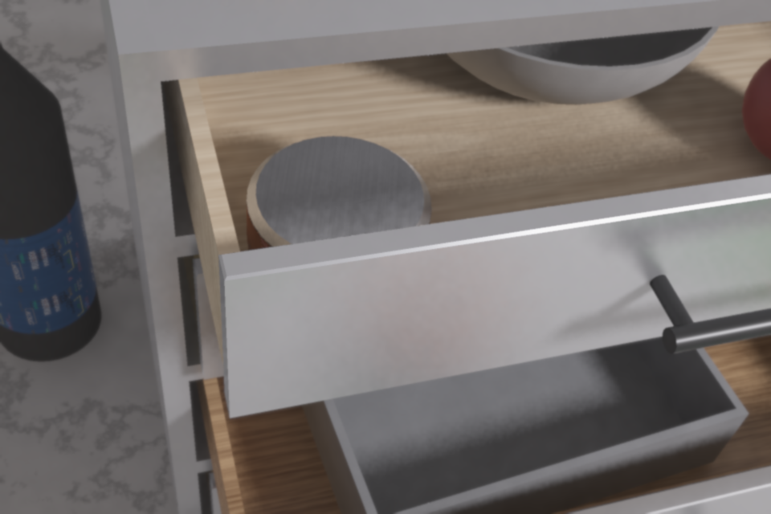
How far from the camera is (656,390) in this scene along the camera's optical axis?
0.697 meters

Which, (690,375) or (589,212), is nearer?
(589,212)

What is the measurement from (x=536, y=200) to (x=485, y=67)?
74 millimetres

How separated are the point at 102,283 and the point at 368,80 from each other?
0.424m

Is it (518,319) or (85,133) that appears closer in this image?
(518,319)

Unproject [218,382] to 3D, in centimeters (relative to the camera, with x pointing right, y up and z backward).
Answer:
(-11.5, -8.7, -66.7)

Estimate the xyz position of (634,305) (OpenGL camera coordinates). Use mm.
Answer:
(109, -21, -424)

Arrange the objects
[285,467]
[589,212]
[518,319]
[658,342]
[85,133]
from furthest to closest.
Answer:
[85,133] → [658,342] → [285,467] → [518,319] → [589,212]

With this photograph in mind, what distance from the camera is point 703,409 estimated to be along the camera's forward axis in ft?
2.149

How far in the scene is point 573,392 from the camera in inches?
27.10

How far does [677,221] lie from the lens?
38.3 centimetres

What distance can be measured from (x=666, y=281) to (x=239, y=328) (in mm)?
181

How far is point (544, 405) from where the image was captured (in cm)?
67.8

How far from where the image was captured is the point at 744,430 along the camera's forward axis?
0.685 m

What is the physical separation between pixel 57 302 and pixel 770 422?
1.793 feet

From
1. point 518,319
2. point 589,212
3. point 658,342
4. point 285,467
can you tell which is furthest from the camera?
point 658,342

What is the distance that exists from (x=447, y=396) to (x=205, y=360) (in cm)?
21.0

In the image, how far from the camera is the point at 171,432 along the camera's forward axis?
0.594 metres

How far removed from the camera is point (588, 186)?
512 millimetres

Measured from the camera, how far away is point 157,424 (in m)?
0.785

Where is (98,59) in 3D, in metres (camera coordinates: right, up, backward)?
(-0.319, 0.220, -1.075)

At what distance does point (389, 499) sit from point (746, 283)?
0.283 m

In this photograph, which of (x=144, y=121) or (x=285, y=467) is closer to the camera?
(x=144, y=121)
